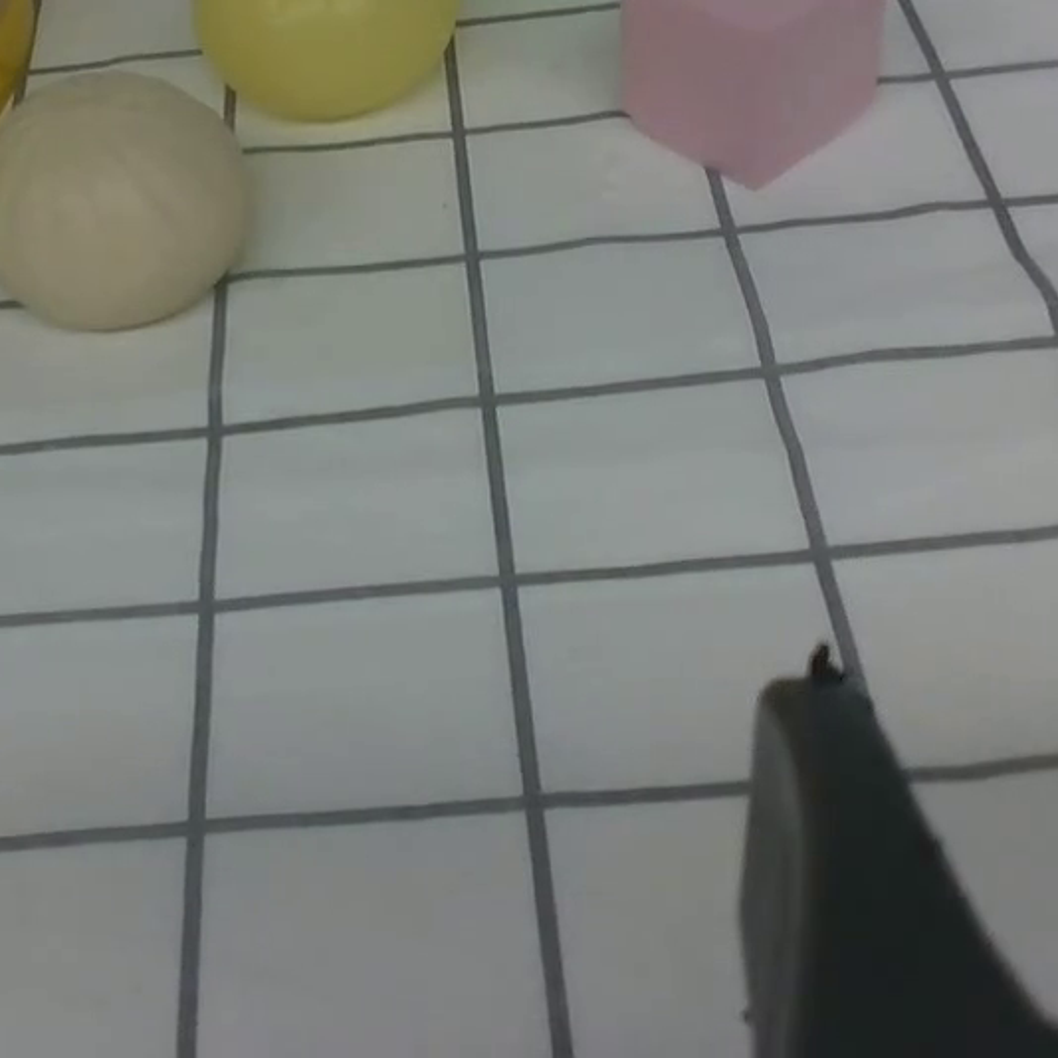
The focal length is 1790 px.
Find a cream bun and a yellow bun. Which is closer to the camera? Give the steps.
Cream bun: at (109, 201), depth ≈ 32.4 cm
Yellow bun: at (327, 2), depth ≈ 35.9 cm
Compare the depths: 32.4 < 35.9
Closer: cream bun
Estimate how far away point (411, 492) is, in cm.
29.5
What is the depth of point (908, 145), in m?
0.34
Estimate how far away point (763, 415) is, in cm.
30.0
